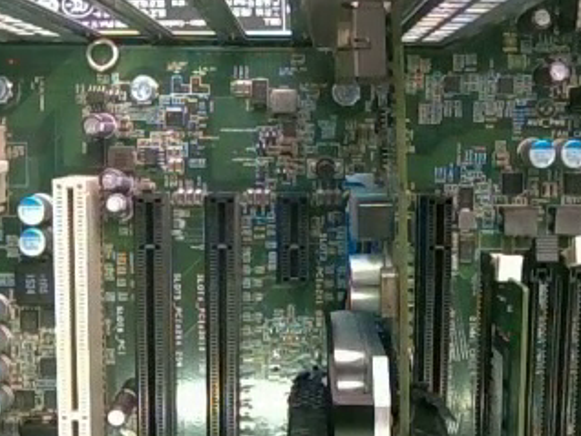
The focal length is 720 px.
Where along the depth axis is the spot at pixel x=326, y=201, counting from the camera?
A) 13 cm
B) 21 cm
B)

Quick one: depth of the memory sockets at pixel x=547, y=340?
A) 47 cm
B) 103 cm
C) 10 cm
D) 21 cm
D)

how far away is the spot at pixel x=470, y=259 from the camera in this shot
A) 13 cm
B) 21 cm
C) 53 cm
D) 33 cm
B)

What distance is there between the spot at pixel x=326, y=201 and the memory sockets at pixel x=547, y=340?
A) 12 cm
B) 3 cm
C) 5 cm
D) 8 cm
D)

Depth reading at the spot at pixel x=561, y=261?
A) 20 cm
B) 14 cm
A)

